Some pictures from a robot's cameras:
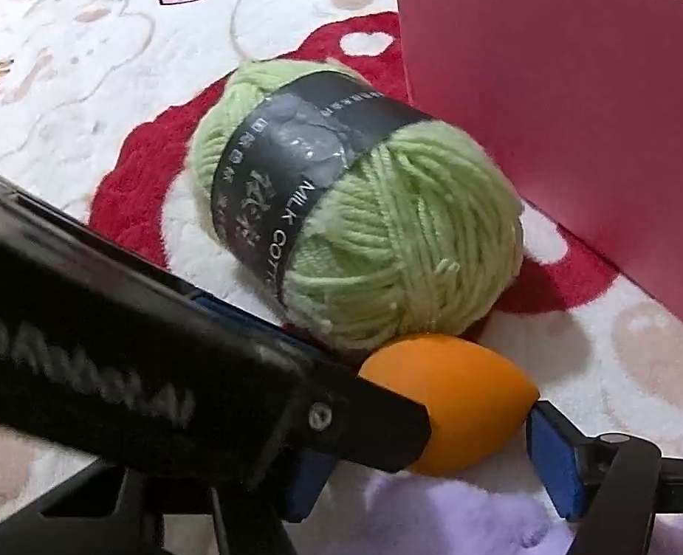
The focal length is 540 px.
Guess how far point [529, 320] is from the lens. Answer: 17.5 centimeters, roughly.
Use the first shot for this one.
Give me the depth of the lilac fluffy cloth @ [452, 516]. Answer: Roughly 13.5 centimeters from the viewpoint.
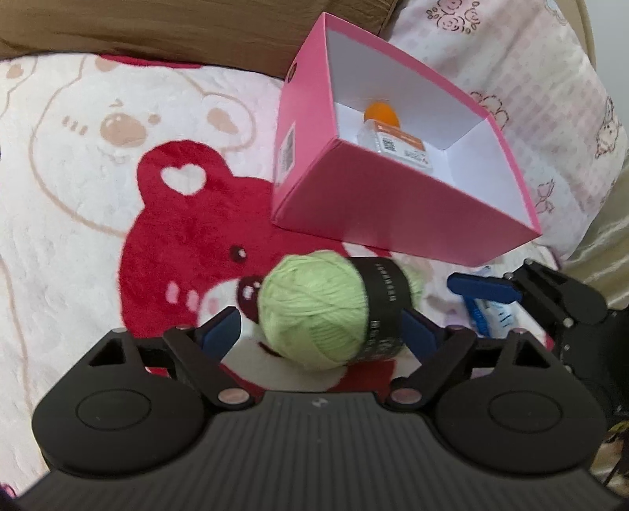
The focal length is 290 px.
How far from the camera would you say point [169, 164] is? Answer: Its depth is about 20.8 centimeters.
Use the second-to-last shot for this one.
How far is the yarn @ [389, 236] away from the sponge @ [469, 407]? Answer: Straight line: 4.9 centimeters.
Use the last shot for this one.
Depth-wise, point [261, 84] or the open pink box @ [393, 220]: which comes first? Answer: the open pink box @ [393, 220]
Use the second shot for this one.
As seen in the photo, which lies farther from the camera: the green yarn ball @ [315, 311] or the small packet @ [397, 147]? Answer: The small packet, it's more distant.
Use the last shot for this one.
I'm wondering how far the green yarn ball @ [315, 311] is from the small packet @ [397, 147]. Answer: My estimate is 23.3 centimeters.
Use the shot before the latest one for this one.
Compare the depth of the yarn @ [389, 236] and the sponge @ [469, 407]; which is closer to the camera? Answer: It's the sponge.
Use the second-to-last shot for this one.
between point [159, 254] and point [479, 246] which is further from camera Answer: That would be point [159, 254].
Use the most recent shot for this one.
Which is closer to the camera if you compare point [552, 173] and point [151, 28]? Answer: Point [151, 28] is nearer.
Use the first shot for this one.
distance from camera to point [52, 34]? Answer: It's 39.8 centimeters away.
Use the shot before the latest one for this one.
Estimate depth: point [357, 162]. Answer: 14.4 centimeters.
